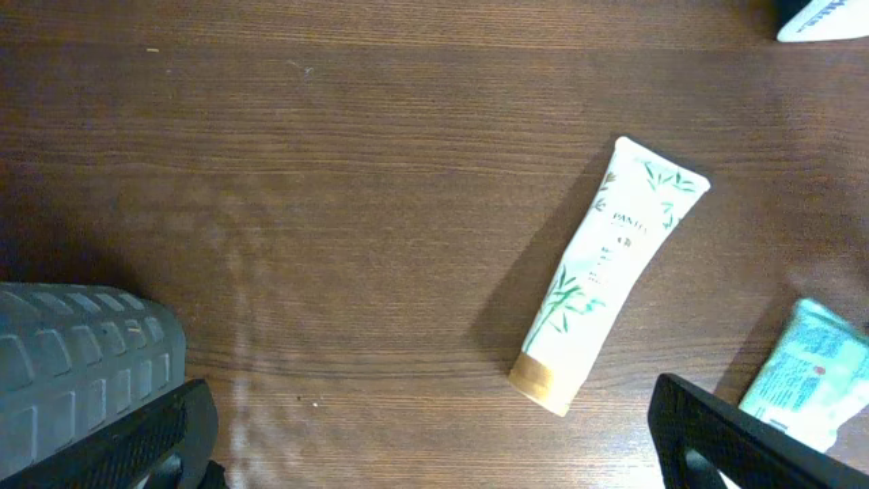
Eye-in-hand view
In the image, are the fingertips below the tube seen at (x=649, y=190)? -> Yes.
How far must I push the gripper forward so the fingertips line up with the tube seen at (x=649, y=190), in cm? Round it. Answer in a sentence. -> The fingertips would draw level with the tube seen at (x=649, y=190) after a forward move of 25cm.
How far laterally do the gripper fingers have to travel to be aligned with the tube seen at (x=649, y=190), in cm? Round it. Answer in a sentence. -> Seen from the wrist camera, the tube seen at (x=649, y=190) is offset from the fingertips by 16cm right.
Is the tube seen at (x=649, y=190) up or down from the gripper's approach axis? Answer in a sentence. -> For pointing at the tube seen at (x=649, y=190), the required vertical shift in the gripper frame is down.
